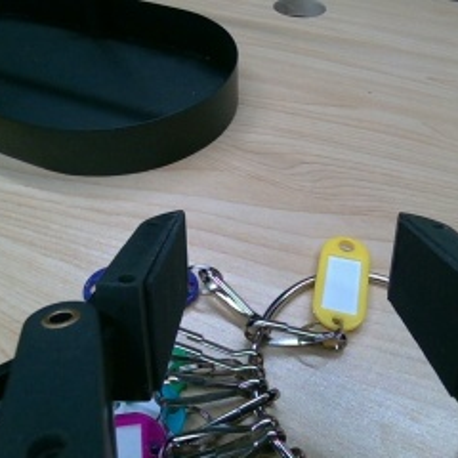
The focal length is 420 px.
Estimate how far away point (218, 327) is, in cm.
16.5
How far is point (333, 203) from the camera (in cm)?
21.4
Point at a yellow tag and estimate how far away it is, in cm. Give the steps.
Pixel: (344, 264)
Edge pixels: (315, 281), (366, 285)
Size in pixels = √((366 - 315)² + (285 - 281)²) = 51 px
True size ≈ 2.1 cm
Depth = focal length × true size / size in pixels = 420 × 2.1 / 51 = 17.3 cm
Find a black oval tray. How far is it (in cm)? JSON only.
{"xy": [88, 88], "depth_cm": 27.9}
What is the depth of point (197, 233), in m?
0.197
